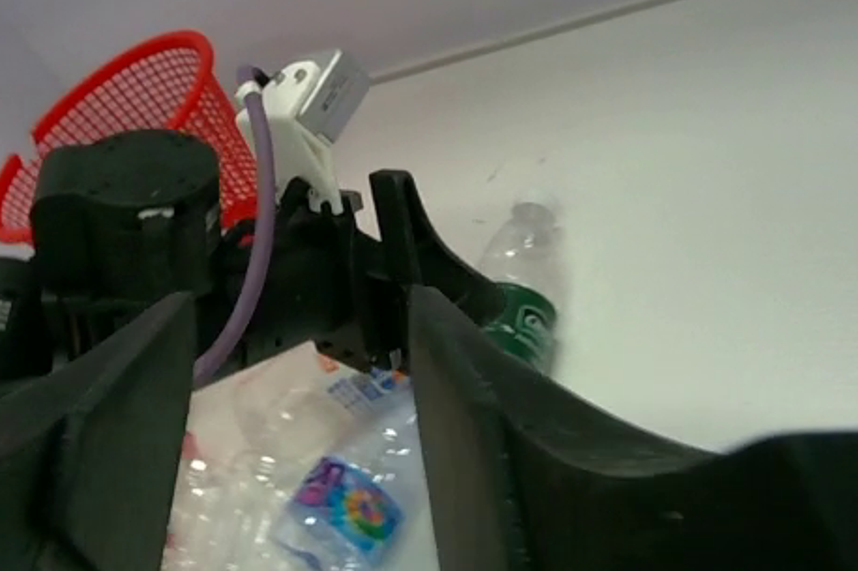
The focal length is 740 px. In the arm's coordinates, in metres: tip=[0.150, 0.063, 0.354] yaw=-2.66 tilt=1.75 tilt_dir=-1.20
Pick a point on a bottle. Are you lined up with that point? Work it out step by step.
Bottle: pixel (351, 508)
Where the gripper would land if lowered straight down: below the image
Offset right in the image ≈ -0.140 m
Offset up in the image ≈ 0.127 m
Image right, in the arm's axes = (cos(yaw), sin(yaw)) = (cos(-2.66), sin(-2.66)) = (-0.886, -0.463)
Image up, in the arm's axes = (-sin(yaw), cos(yaw)) = (0.463, -0.886)
Move = offset right × image right + offset up × image up = -0.140 × (-0.886, -0.463) + 0.127 × (0.463, -0.886) = (0.183, -0.048) m
Goal = tip + move = (0.150, 0.063) + (0.183, -0.048) = (0.333, 0.015) m
Distance to move = √(0.183² + (-0.048)²) = 0.189 m
Lined up (within 0.02 m)? 0.189 ≥ 0.02, so no
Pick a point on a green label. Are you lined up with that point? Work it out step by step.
Green label: pixel (521, 330)
Where the gripper would land if lowered straight down: below the image
Offset right in the image ≈ -0.017 m
Offset up in the image ≈ 0.213 m
Image right, in the arm's axes = (cos(yaw), sin(yaw)) = (cos(-2.66), sin(-2.66)) = (-0.886, -0.463)
Image up, in the arm's axes = (-sin(yaw), cos(yaw)) = (0.463, -0.886)
Move = offset right × image right + offset up × image up = -0.017 × (-0.886, -0.463) + 0.213 × (0.463, -0.886) = (0.114, -0.181) m
Goal = tip + move = (0.150, 0.063) + (0.114, -0.181) = (0.264, -0.118) m
Distance to move = √(0.114² + (-0.181)²) = 0.214 m
Lined up (within 0.02 m)? 0.214 ≥ 0.02, so no
